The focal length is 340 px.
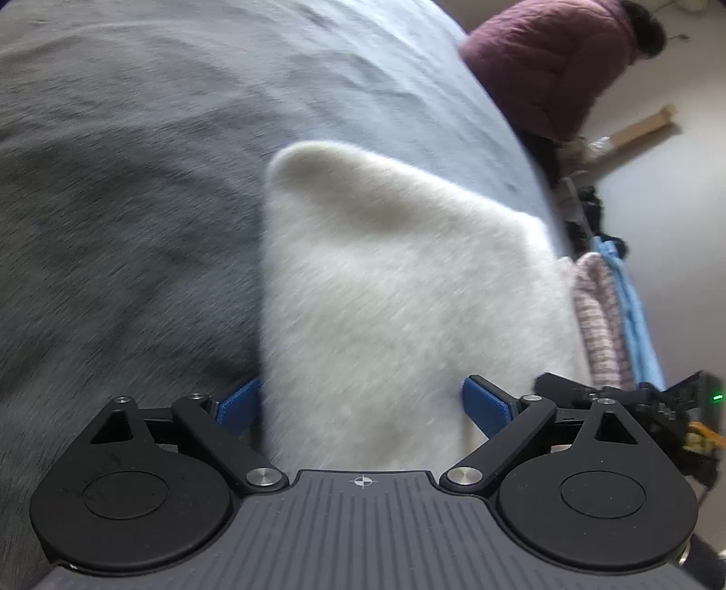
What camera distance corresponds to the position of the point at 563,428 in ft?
0.264

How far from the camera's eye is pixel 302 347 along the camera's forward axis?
0.126 m

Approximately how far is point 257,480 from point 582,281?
441mm

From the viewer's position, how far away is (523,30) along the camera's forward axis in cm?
63.0

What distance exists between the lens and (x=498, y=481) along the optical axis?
0.063m

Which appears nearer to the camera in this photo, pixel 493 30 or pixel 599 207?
pixel 493 30

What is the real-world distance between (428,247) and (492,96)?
2.806 ft

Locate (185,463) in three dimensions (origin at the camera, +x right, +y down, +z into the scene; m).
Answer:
(-0.040, 0.036, 0.060)

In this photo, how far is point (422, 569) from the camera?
39 millimetres

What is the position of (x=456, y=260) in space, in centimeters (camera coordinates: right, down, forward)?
(4.8, -2.1, 17.3)

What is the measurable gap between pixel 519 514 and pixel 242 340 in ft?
0.398

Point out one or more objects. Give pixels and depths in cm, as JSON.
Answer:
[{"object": "grey bedspread", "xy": [113, 204], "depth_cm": 11.0}, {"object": "white fleecy garment", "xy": [399, 295], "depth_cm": 15.1}, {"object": "maroon padded jacket", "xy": [553, 59], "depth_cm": 63.7}]

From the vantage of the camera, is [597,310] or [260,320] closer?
[260,320]

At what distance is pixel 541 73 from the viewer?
67.7cm

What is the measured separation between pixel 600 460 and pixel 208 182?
18.5 centimetres

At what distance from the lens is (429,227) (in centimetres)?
17.0

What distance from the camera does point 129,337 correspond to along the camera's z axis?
0.103 m

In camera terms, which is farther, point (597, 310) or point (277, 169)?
point (597, 310)
